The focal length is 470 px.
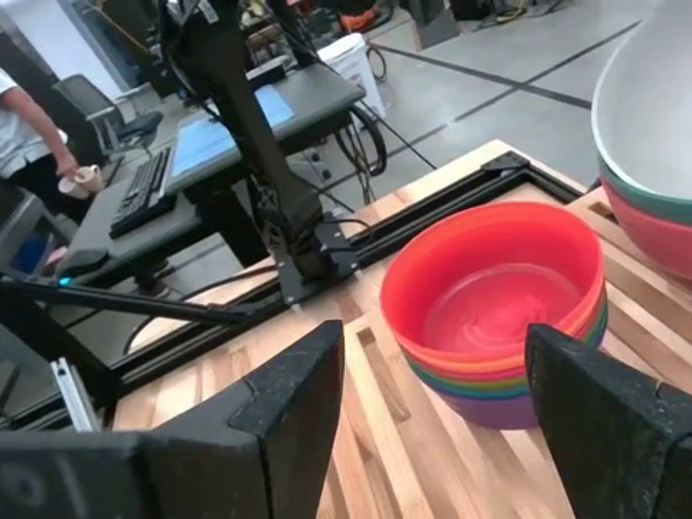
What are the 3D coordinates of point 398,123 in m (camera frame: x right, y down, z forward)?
(0.392, -0.990, 3.404)

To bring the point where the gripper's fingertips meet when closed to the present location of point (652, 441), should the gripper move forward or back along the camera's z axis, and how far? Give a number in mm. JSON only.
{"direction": "back", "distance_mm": 49}

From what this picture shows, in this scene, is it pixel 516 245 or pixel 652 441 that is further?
pixel 516 245

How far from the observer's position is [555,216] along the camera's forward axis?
0.849ft

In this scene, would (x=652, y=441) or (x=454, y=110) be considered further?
(x=454, y=110)

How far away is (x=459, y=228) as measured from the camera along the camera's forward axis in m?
0.293

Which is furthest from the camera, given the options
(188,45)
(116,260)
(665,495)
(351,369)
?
(116,260)

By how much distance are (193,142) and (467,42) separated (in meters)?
3.893

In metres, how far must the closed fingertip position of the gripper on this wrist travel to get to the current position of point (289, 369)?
0.041

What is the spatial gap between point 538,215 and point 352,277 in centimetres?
49.9

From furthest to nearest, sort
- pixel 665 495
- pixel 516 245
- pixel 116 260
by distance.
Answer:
pixel 116 260
pixel 516 245
pixel 665 495

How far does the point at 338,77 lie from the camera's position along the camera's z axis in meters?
1.228

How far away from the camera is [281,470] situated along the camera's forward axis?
6.7cm

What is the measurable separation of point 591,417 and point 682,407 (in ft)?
0.048

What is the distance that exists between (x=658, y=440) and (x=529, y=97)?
10.518 feet

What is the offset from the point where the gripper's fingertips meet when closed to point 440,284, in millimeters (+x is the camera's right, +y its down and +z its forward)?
(39, -3, 191)

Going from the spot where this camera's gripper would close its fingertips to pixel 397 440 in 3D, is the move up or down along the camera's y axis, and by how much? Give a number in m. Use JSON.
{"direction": "down", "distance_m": 0.093}

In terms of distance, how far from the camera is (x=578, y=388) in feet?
0.253

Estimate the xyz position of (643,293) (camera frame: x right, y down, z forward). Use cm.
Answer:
(19.7, 2.2, 29.0)

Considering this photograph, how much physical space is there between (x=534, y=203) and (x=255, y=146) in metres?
0.407

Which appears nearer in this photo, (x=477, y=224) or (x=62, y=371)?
(x=477, y=224)

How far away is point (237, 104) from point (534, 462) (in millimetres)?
479

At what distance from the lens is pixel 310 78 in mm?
1317

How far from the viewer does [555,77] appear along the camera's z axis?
2.964 metres

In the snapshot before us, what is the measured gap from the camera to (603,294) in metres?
0.217

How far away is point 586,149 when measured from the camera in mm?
2144

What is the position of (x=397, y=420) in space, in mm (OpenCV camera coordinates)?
(34, 104, 300)
